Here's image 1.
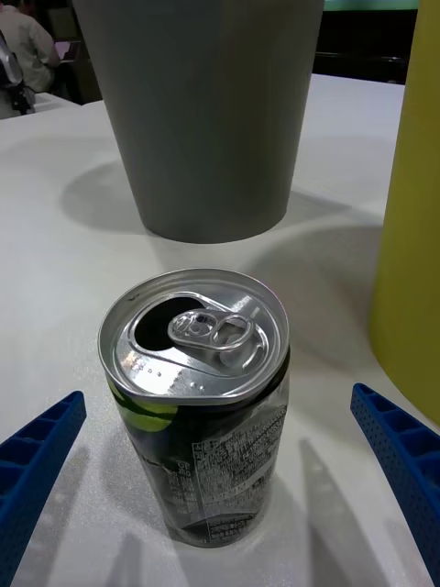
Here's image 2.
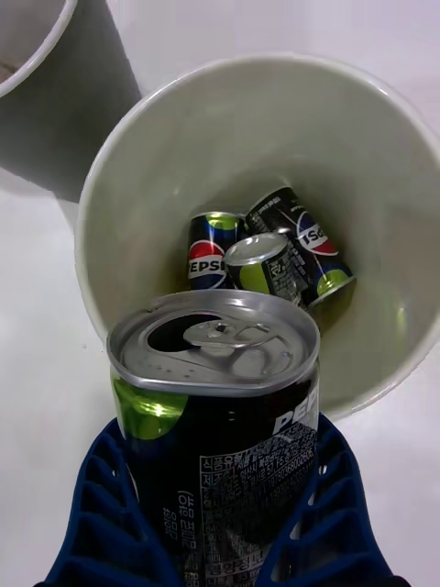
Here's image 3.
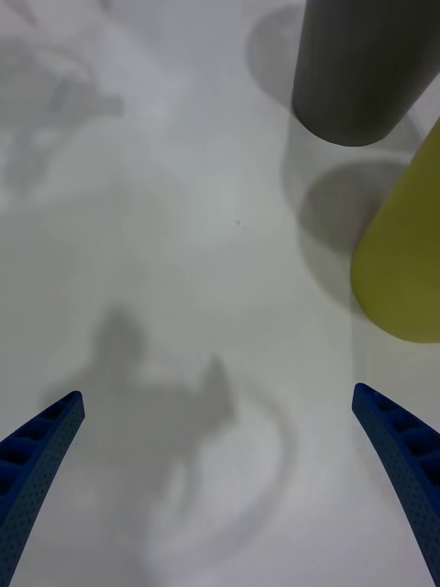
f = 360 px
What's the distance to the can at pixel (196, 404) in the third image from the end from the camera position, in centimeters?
8.3 cm.

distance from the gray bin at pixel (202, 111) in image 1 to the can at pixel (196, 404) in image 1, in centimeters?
22.8 cm.

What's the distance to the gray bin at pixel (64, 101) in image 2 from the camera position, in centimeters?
26.5 cm.

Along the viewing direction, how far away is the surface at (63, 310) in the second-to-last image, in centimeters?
44.1 cm.

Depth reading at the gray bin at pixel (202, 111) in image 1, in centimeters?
25.0 cm.

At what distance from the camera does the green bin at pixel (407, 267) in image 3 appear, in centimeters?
30.8 cm.

